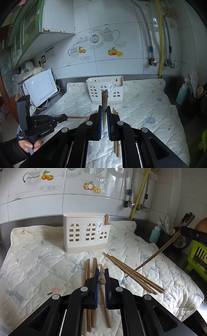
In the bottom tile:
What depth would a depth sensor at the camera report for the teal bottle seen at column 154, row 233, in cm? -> 56.0 cm.
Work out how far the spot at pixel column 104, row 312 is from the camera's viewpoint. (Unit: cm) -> 17.6 cm.
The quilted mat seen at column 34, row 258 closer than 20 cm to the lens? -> No.
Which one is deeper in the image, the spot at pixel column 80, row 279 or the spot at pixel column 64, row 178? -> The spot at pixel column 64, row 178.
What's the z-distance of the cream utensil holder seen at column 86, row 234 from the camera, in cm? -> 33.6 cm.
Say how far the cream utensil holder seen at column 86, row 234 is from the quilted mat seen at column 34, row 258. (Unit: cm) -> 22.4 cm.
